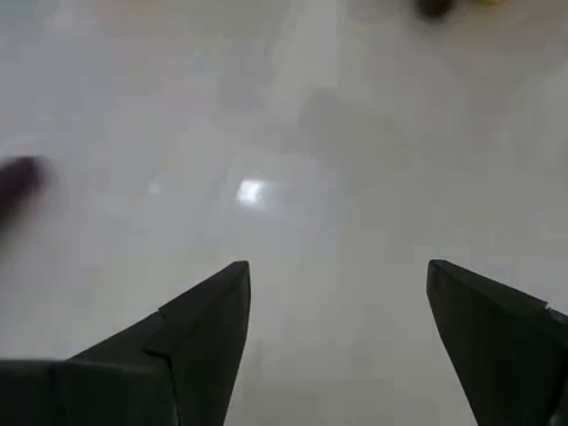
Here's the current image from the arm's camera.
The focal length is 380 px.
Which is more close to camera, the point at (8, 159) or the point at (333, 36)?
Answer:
The point at (8, 159)
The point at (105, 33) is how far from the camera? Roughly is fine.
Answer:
237 mm
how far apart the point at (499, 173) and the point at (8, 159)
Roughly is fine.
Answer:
248 mm
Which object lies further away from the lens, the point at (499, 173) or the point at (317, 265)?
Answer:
The point at (499, 173)
